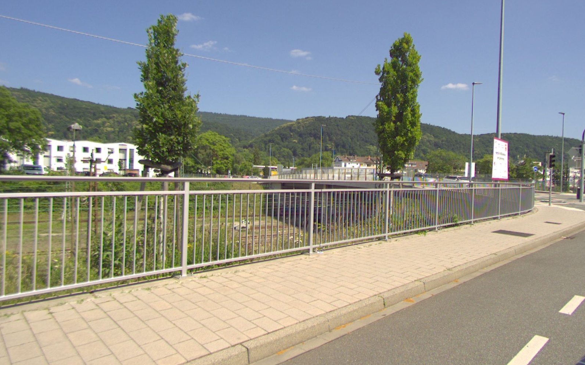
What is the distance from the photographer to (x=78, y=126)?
19.4 m

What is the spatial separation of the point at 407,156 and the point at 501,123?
584cm

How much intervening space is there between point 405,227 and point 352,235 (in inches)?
93.2

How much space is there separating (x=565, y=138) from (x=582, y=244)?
43034mm

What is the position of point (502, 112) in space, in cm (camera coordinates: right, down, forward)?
(802, -256, 1386)

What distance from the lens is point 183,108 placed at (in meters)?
5.94

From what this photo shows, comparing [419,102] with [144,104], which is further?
[419,102]

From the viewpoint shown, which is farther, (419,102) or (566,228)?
(566,228)

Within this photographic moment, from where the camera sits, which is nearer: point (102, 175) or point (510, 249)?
point (102, 175)

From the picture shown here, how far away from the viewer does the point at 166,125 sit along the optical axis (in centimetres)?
602

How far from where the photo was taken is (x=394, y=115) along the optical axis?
1056cm

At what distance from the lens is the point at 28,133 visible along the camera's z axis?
65.9 metres

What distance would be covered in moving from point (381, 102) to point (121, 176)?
808 cm

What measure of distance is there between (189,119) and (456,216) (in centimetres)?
817

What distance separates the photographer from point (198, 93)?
594 centimetres

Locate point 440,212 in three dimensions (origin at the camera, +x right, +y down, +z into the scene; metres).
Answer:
(4.08, 0.79, 10.07)

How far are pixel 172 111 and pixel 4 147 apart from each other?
74.9m

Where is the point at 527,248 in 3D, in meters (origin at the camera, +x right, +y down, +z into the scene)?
(5.26, 1.42, 8.17)

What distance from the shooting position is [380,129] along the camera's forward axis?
10.8m

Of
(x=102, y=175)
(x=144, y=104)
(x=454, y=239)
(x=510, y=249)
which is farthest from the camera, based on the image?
(x=454, y=239)

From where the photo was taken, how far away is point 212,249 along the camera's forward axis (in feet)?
135

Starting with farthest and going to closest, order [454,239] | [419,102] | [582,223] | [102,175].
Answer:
[582,223] > [419,102] > [454,239] > [102,175]

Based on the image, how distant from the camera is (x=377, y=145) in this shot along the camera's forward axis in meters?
10.9
